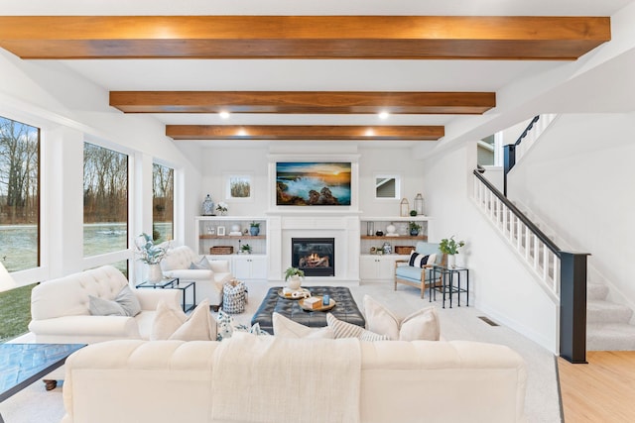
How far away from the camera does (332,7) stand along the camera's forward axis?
2.29m

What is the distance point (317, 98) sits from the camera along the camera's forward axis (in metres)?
4.04

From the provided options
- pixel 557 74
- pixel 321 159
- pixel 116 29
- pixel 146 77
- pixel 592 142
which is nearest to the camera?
pixel 116 29

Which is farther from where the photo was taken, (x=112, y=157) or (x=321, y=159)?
(x=321, y=159)

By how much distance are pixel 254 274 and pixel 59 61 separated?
483 centimetres

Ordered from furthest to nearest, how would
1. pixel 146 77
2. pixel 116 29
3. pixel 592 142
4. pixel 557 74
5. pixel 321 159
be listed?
1. pixel 321 159
2. pixel 592 142
3. pixel 146 77
4. pixel 557 74
5. pixel 116 29

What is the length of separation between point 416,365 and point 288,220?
546 cm

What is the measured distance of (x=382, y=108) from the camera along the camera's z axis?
165 inches

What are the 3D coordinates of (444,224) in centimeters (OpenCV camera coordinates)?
(252, 26, 652)

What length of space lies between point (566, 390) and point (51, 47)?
5058 millimetres

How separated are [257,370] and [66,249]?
3007 mm

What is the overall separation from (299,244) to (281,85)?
3.85 metres

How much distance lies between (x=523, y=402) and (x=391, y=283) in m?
5.37

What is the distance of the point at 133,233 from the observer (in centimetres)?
490

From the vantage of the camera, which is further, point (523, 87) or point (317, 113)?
point (317, 113)

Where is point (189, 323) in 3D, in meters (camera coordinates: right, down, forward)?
(-0.79, 0.69, 2.01)

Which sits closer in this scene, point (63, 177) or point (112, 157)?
point (63, 177)

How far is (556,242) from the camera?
4.93m

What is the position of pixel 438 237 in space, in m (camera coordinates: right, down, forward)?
(2.50, 0.53, 6.79)

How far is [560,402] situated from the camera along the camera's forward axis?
8.66 ft

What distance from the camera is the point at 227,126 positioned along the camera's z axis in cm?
568

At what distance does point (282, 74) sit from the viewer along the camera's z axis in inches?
138

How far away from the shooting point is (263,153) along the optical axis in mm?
7414
